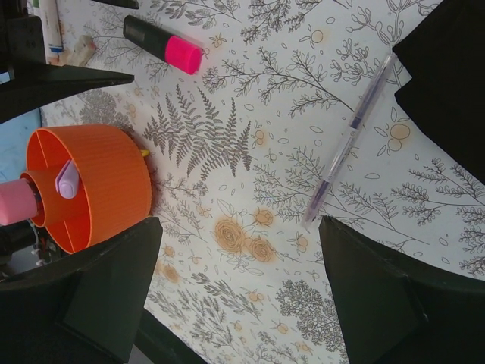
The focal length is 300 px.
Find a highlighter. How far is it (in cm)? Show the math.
Pixel: (161, 43)
Opposite edges: (155, 55), (167, 32)
Size in pixels = √((167 − 155)² + (55 − 32)²) = 26 px
True size ≈ 2.6 cm
Distance from the camera = focal length × true size / size in pixels = 300 × 2.6 / 26 = 30.0 cm
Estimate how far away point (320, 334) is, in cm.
30.7
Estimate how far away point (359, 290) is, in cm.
9.9
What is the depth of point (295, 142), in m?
0.260
